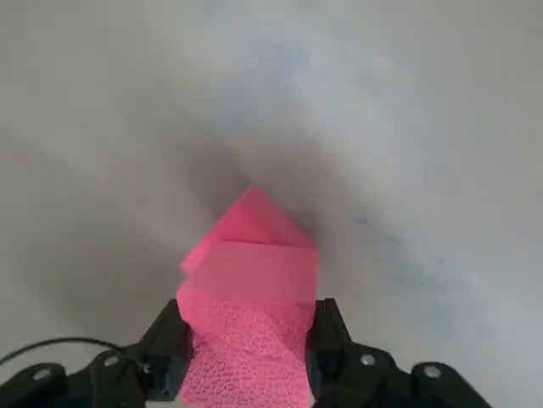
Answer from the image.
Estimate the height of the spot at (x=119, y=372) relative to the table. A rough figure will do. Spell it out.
one hundred seventy-six millimetres
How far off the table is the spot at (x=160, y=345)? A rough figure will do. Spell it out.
one hundred fifty-nine millimetres
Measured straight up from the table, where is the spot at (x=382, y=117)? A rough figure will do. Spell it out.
zero millimetres
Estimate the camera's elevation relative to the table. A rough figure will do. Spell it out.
two hundred forty-seven millimetres
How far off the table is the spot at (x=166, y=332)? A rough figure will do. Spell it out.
one hundred fifty-two millimetres
